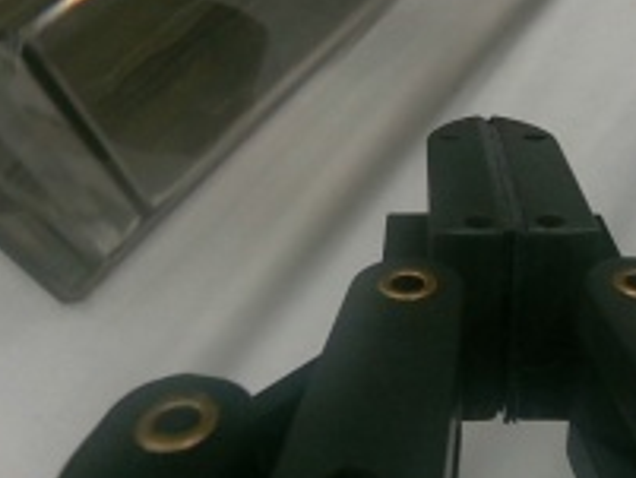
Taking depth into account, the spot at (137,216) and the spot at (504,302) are 117 millimetres apart.
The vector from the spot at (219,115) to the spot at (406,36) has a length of 65 millimetres.
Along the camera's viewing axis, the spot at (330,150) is 186 millimetres out.
